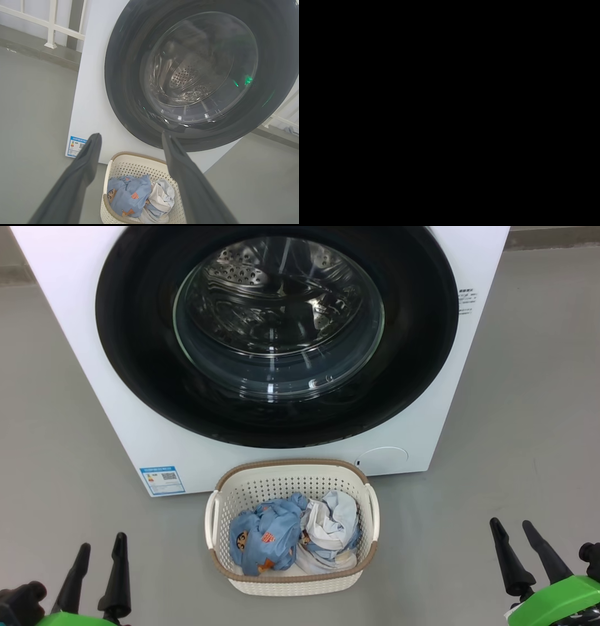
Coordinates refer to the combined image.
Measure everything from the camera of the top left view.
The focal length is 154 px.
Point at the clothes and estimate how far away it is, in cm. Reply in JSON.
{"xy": [139, 197], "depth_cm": 44.8}
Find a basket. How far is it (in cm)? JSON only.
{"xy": [136, 155], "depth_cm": 55.0}
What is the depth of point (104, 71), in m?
0.378
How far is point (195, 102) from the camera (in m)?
0.490
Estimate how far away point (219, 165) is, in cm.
87.3
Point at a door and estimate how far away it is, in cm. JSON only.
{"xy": [123, 78], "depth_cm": 37.2}
